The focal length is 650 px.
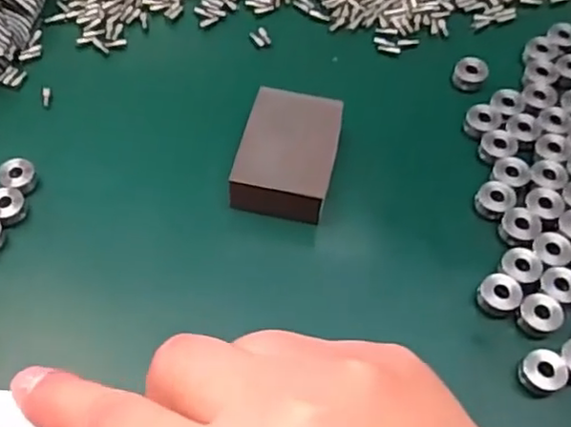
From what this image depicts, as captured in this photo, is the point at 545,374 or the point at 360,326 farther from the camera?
the point at 360,326

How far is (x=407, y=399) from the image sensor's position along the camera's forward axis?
0.159 metres

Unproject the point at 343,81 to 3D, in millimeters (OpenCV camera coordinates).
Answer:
(35, -82, 416)

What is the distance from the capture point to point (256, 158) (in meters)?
0.351

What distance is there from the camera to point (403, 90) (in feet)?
1.362

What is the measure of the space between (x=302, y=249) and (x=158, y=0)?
8.16 inches

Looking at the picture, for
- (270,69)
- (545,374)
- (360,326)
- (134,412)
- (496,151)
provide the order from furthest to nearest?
(270,69), (496,151), (360,326), (545,374), (134,412)

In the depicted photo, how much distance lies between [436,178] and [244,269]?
0.121 meters

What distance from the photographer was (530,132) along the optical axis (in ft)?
1.272

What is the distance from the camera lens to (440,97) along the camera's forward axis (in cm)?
41.3

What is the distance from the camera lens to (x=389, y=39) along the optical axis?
43.3 centimetres

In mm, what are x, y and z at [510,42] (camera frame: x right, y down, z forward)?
(143, -109, 436)

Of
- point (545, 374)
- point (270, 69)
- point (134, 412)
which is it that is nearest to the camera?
point (134, 412)

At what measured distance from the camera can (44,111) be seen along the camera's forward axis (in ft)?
1.287

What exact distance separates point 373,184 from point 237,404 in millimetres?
241

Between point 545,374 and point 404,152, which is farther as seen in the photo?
point 404,152

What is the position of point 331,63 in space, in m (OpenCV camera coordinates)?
(0.028, -0.095, 0.425)

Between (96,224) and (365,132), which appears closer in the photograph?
(96,224)

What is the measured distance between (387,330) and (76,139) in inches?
8.32

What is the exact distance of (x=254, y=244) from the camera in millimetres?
358

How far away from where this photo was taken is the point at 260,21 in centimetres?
44.2

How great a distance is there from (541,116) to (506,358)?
15.2 centimetres

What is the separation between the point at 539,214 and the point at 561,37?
5.64 inches
